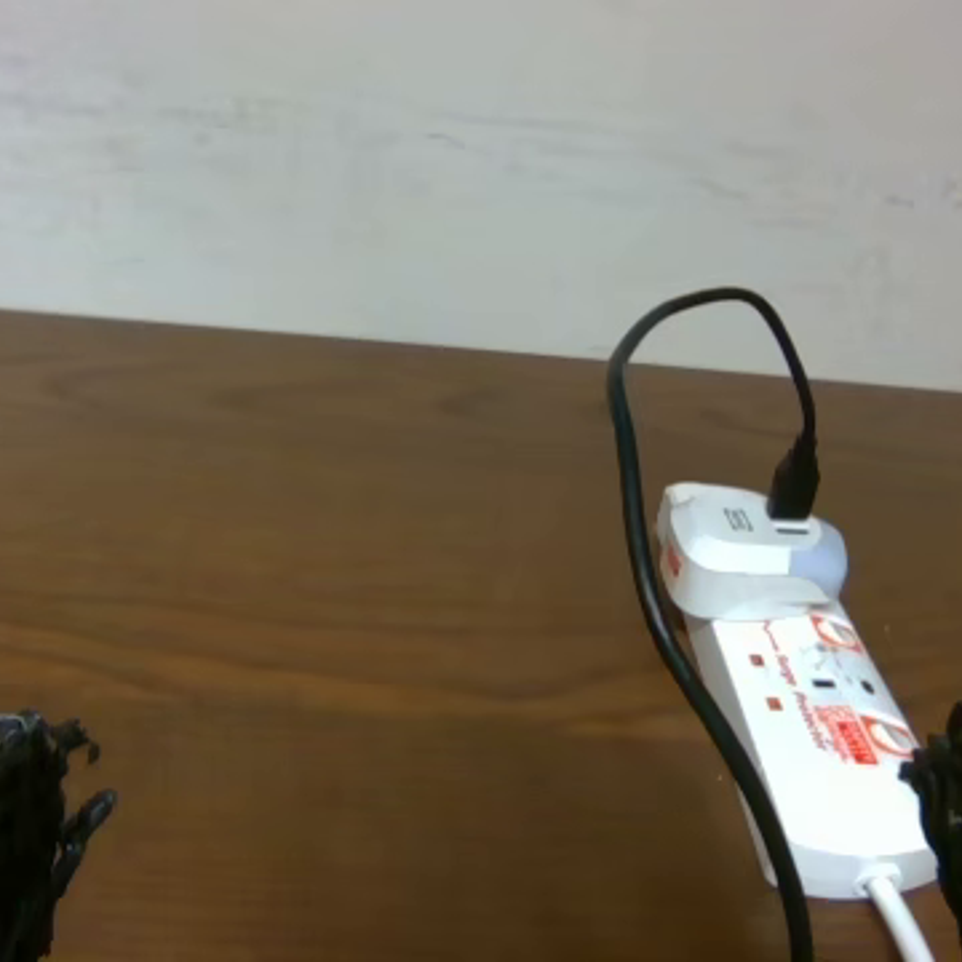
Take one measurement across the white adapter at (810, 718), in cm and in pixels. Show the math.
True span ~ 16.1 cm
Edges: (726, 487), (876, 901)
Span in the image = sqrt((876 - 726)**2 + (901 - 487)**2) = 440 px
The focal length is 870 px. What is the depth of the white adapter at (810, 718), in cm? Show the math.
Depth = focal length * true span / span in the image = 870 * 16.1 / 440 = 31.8 cm
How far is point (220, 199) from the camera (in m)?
0.57
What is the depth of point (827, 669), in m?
0.33
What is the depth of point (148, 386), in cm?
53.6
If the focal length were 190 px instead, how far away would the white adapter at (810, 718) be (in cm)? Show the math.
Depth = focal length * true span / span in the image = 190 * 16.1 / 440 = 7.0 cm
